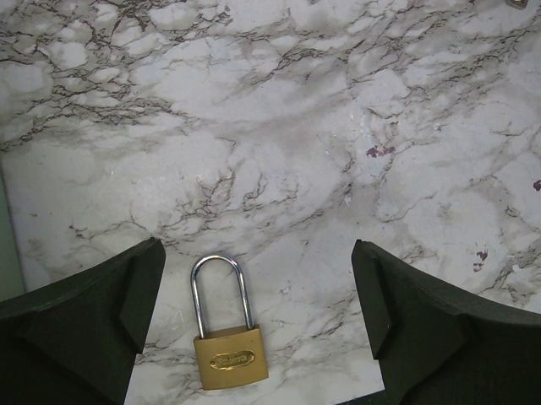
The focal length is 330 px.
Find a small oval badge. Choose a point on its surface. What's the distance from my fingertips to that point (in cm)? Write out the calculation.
Where the fingertips would meet: pixel (258, 248), depth ~ 14.9 cm
Small oval badge: pixel (237, 359), depth ~ 27.7 cm
Ahead = object depth - fingertip depth = 27.7 - 14.9 = 12.8 cm
Right of the fingertips ~ -2.3 cm
Down from the fingertips ~ 10.9 cm
Straight-line distance = sqrt(ahead**2 + right**2 + down**2) = sqrt(12.8**2 + (-2.3)**2 + 10.9**2) = 17.0 cm
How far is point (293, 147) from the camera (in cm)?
28.5
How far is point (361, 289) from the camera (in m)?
0.139
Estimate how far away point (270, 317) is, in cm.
29.1
